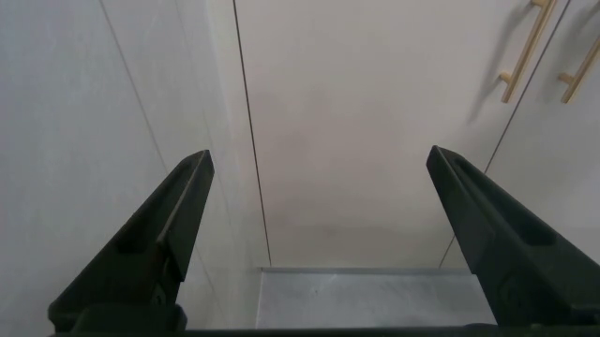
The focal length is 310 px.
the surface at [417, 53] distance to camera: 18.6 inches
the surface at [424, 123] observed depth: 21.6 inches
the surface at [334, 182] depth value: 25.0 inches
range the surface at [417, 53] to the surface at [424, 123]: 5.1 inches
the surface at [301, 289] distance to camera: 31.1 inches
